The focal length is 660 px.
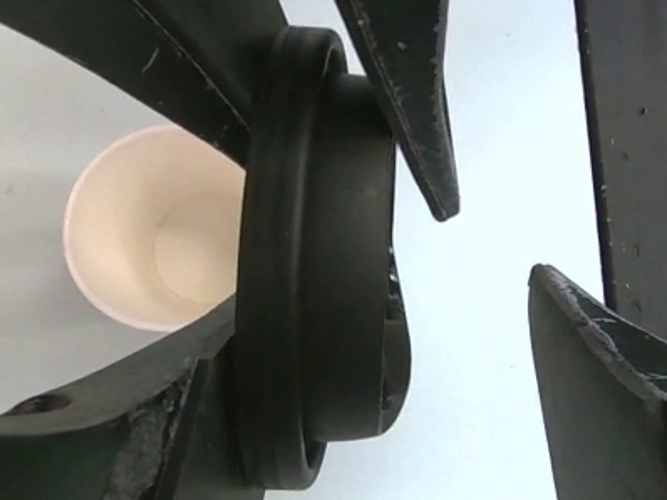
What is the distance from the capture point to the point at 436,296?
1.214ft

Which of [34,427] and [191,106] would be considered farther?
[191,106]

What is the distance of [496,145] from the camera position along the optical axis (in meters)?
0.381

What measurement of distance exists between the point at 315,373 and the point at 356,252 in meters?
0.021

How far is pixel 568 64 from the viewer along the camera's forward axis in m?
0.386

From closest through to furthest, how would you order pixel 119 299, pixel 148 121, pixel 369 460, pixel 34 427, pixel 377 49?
pixel 34 427
pixel 377 49
pixel 119 299
pixel 369 460
pixel 148 121

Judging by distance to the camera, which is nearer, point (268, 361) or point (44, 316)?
point (268, 361)

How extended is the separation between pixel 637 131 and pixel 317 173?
33.5 cm

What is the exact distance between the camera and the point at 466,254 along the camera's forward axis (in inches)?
14.67

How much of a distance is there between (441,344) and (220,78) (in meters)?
0.292

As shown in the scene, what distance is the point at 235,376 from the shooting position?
0.351ft

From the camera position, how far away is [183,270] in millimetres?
373

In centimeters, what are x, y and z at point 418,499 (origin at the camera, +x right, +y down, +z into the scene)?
(4.6, 13.3, 35.6)

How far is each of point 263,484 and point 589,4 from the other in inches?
14.82

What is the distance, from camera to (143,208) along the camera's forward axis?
0.347 meters

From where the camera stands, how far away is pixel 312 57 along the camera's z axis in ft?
0.366

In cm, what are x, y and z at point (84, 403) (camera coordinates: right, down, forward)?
(-2.8, 1.7, 8.1)

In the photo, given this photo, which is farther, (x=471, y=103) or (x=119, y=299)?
(x=471, y=103)

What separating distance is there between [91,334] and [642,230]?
31.7cm

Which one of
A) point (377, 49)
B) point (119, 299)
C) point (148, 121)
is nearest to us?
point (377, 49)

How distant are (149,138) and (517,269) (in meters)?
0.209

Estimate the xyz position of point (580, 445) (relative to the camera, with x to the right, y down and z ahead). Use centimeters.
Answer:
(4.0, 3.2, 10.3)

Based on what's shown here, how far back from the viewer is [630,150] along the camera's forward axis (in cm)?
37.6
